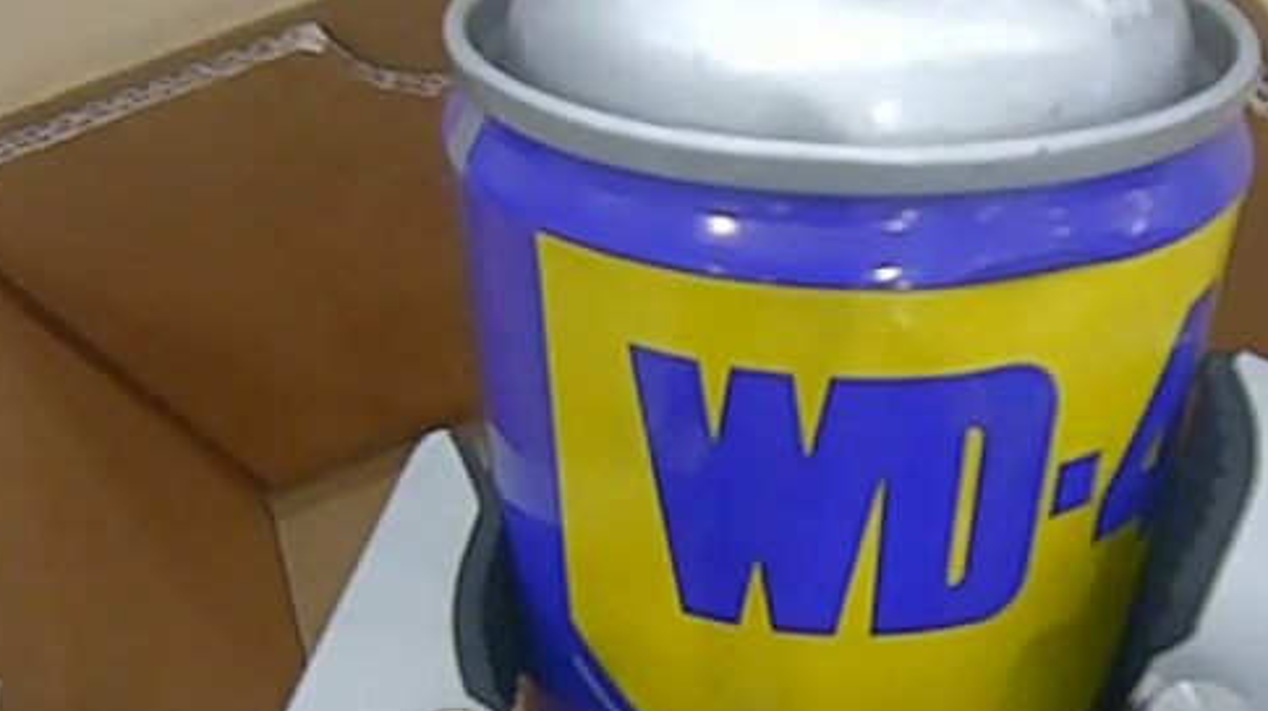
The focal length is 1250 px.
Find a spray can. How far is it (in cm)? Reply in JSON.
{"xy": [848, 150], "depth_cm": 7.8}
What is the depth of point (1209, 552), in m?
0.094
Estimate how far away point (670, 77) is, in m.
0.080
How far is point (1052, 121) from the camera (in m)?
0.083
